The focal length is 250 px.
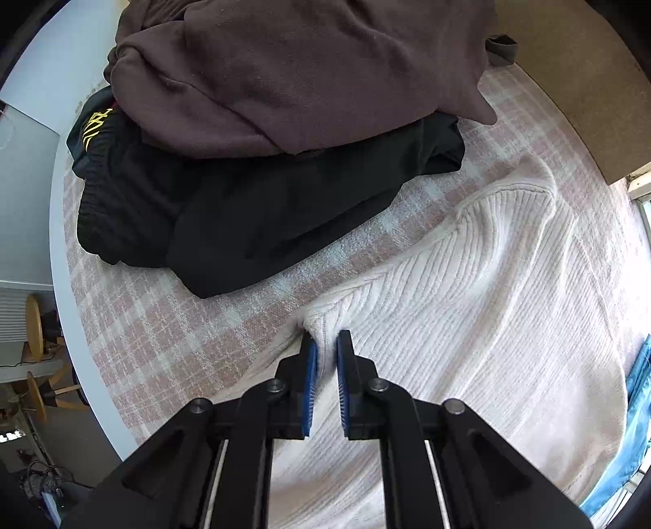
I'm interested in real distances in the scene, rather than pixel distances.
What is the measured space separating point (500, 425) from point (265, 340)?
22.0cm

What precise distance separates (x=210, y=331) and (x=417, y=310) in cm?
17.0

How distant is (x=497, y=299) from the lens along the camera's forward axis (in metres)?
0.153

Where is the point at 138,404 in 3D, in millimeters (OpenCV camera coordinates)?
(-222, 156, 204)

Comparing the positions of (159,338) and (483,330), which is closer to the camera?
(483,330)

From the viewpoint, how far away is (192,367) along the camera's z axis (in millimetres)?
200

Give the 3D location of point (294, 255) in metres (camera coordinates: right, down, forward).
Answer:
(-0.023, -0.014, 0.193)

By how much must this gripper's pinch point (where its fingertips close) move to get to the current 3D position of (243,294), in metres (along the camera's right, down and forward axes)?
(-0.070, -0.019, 0.073)

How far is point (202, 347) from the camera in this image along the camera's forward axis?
0.201m

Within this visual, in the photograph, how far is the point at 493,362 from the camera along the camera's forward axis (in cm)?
15.4

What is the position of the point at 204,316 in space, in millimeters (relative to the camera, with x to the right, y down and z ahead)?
(-107, 39, 203)

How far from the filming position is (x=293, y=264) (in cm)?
20.0

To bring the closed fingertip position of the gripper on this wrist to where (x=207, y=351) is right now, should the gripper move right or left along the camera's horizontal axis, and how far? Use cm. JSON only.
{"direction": "left", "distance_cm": 10.7}

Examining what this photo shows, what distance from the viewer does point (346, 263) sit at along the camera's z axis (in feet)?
0.650

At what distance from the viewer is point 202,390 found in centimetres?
19.7

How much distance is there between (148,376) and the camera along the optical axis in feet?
0.667

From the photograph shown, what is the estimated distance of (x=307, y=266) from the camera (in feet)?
0.657

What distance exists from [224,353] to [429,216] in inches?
8.31

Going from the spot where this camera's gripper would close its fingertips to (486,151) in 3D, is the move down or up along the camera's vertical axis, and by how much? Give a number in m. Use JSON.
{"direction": "up", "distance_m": 0.156}

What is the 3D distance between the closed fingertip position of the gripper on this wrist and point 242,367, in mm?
108

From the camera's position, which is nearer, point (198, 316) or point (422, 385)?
point (422, 385)

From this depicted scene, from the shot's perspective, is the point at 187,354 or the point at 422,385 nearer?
the point at 422,385

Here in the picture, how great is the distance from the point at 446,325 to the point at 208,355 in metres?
0.198

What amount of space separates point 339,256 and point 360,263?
1.8cm

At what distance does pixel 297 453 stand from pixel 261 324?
0.366 ft
